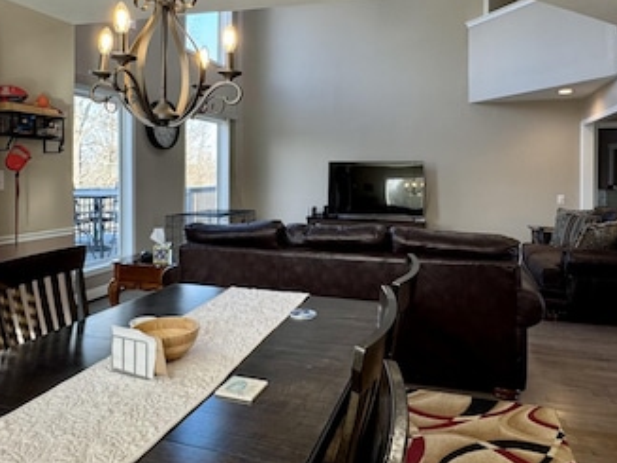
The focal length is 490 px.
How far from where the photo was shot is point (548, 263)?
4522mm

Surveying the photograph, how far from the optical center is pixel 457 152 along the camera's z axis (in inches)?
265

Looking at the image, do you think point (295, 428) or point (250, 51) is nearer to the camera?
point (295, 428)

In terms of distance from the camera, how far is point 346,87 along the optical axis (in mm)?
7093

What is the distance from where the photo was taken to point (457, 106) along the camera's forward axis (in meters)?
6.65

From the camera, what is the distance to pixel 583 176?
621cm

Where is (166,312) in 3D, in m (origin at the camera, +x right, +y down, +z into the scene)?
(-0.56, 0.31, 2.00)

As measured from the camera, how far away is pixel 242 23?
716 cm

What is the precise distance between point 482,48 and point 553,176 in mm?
1923

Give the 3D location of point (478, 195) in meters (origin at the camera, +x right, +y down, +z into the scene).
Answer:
(2.33, -0.53, 6.72)

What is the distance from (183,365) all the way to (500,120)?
6.13 m

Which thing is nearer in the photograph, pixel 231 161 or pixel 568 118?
pixel 568 118

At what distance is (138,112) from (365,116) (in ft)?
18.4

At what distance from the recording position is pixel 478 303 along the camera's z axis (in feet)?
9.37

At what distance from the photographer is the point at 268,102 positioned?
24.4 ft

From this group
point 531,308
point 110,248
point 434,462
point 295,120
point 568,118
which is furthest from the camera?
point 295,120

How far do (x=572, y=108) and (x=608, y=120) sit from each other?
65 centimetres

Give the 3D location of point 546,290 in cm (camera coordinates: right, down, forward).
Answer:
(213, 49, 449)

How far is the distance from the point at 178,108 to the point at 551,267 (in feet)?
12.5

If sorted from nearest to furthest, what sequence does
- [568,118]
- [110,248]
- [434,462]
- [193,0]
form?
[193,0], [434,462], [110,248], [568,118]

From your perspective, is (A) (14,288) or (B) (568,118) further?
(B) (568,118)

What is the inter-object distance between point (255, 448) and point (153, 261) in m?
3.05

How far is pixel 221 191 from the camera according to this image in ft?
24.1
